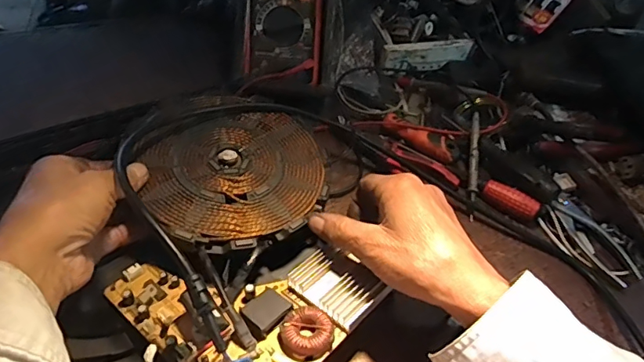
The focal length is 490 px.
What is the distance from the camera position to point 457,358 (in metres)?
0.314

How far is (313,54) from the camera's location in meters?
0.559

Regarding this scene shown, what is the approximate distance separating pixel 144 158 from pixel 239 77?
0.175 metres

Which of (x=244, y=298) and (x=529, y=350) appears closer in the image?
(x=529, y=350)

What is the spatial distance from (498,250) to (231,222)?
0.843 ft

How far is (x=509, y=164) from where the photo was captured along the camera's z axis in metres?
0.520

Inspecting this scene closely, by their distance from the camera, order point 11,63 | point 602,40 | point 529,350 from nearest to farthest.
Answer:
1. point 529,350
2. point 11,63
3. point 602,40

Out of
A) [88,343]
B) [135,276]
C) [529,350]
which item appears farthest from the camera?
[135,276]

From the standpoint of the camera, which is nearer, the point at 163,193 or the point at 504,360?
the point at 504,360

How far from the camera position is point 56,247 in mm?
301

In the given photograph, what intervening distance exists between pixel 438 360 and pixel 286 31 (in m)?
0.391

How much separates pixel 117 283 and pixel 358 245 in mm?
188

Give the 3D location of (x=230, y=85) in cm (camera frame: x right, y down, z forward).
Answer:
(-10.2, -10.6, 54.9)

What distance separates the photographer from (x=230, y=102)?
49.2 centimetres

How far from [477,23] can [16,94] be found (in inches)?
22.92

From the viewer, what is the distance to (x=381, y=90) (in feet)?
2.041

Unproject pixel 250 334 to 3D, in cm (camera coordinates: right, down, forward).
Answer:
(-4.9, 10.5, 33.9)

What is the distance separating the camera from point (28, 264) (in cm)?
28.5

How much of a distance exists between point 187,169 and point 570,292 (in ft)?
1.182

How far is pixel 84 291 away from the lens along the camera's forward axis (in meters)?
0.374

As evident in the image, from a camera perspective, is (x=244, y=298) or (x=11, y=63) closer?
(x=244, y=298)

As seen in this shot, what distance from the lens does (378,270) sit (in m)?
0.348

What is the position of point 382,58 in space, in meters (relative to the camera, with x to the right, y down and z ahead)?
(0.079, -0.160, 0.642)
